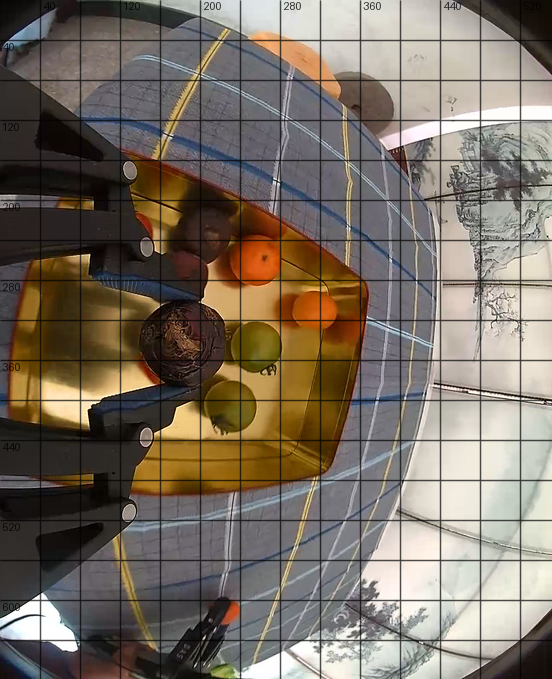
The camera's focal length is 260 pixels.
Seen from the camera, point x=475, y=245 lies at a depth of 32.3 in.
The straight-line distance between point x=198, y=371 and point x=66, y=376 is 4.0 in.
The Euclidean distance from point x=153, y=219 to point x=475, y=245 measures 49.6 in.
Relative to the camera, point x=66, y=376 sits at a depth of 5.0 in.
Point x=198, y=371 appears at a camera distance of 4.1 in.
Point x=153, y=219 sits 6.0 in from the camera.
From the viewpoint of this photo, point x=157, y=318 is 3.9 in away.
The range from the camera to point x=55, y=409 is 4.9 in.
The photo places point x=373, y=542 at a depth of 17.3 in.
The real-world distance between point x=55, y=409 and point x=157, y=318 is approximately 4.2 in.
